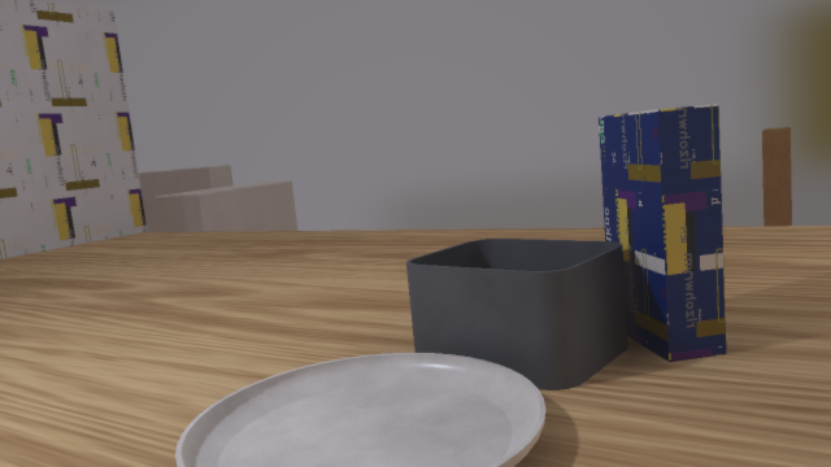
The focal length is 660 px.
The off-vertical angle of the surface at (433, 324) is 0 deg.
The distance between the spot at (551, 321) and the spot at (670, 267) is 8cm.
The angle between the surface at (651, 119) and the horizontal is 90 deg.
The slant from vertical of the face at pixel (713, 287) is 0 deg.
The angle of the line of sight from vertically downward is 82 deg.
